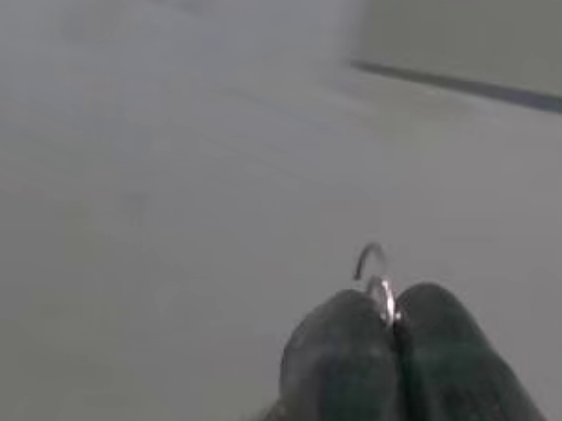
The point at (366, 76) is how far from the camera?
A) 62.6 cm B) 36.1 cm
-> A
how far away is the point at (420, 73) from the camera in this shot
A) 88.9 cm B) 60.5 cm
-> B
The point at (557, 128) from the point at (499, 119), distance?
A) 8.5 cm B) 2.3 cm C) 4.4 cm
-> C
Quick one: depth of the point at (557, 128)?
A) 56.8 cm B) 39.9 cm
-> A
